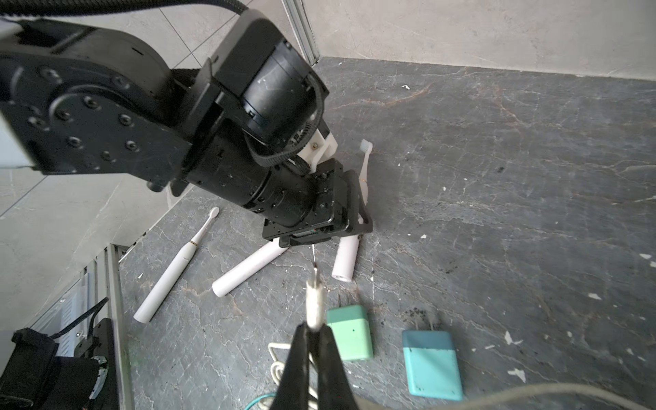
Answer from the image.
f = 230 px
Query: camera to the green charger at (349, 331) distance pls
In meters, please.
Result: About 0.230 meters.
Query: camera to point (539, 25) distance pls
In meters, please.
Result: About 0.309 meters.
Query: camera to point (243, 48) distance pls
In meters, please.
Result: About 0.122 meters.
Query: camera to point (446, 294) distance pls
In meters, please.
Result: About 0.236 meters.
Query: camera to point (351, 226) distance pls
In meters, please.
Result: About 0.207 meters.
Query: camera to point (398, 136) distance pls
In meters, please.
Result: About 0.372 meters.
